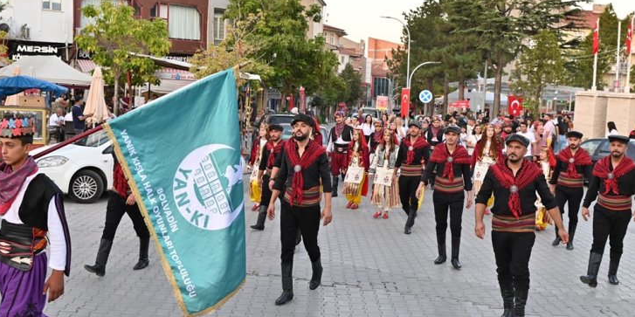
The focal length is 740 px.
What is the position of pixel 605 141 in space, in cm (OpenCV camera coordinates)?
(783, -45, 2019)

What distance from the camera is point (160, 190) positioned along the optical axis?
4606mm

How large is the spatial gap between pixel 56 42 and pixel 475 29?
23.4 metres

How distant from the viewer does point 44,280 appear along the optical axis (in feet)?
15.6

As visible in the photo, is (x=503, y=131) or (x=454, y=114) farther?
(x=454, y=114)

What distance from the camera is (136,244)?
10183 millimetres

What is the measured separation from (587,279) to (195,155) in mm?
5958

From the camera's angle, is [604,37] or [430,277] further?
[604,37]

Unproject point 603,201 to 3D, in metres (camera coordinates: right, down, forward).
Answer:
(3.37, 0.50, 8.75)

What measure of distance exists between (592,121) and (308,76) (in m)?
14.9

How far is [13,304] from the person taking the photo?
459 cm

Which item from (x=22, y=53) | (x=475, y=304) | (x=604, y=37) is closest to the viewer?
(x=475, y=304)

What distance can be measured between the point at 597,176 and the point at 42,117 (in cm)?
1315

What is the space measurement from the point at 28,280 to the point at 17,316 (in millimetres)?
226

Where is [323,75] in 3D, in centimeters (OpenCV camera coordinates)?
(35, -471, 4182)

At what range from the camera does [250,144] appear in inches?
1110

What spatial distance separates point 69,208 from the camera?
1313 centimetres

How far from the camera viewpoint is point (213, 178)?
15.7 feet

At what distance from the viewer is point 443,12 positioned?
68097 millimetres

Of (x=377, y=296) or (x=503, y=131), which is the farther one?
(x=503, y=131)

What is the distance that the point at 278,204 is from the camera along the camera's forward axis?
14.9 metres

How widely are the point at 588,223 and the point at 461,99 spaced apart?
46622mm

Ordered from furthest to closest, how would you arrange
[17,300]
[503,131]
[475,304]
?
[503,131], [475,304], [17,300]
